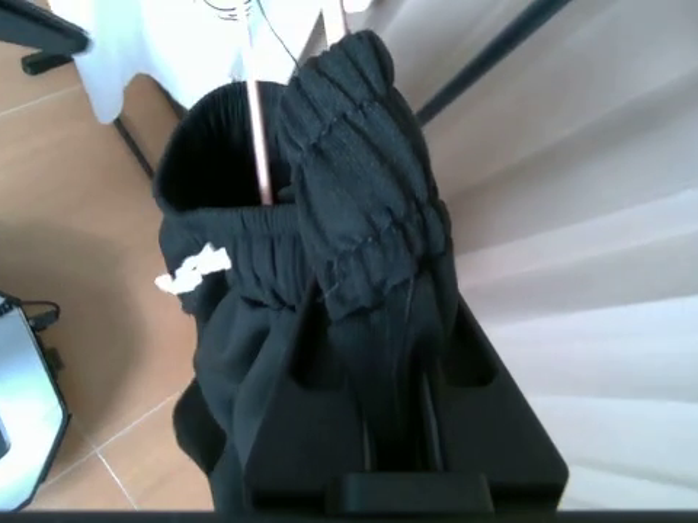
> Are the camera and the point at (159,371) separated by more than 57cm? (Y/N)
Y
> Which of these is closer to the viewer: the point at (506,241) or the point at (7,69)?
point at (506,241)
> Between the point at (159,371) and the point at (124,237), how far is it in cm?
35.3
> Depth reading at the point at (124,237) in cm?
119.2
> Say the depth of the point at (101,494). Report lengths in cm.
106.1
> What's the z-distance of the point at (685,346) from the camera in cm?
78.3
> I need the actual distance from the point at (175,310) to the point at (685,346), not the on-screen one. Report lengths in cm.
109.7
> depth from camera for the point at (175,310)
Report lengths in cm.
121.0
